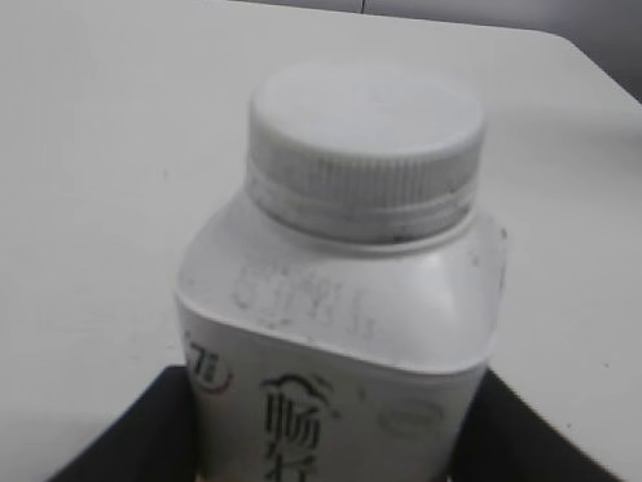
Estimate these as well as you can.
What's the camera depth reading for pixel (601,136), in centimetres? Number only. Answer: 41.3
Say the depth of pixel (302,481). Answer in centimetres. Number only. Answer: 10.0
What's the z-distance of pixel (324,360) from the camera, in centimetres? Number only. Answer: 8.5
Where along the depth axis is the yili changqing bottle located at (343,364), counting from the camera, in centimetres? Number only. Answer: 8.5
